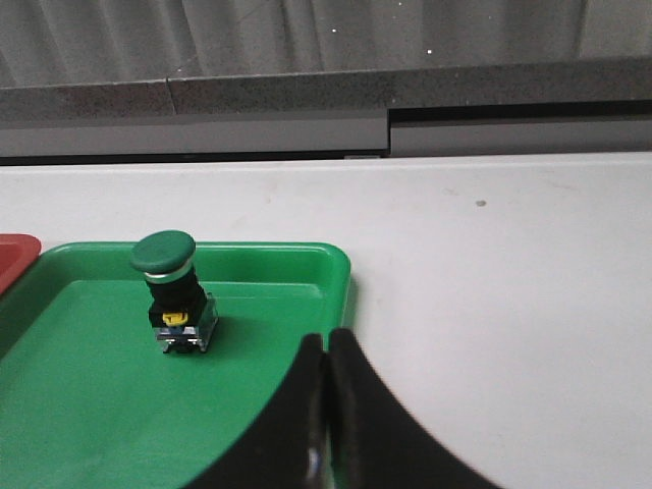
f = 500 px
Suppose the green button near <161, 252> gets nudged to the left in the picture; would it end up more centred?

no

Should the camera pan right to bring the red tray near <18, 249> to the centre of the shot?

no

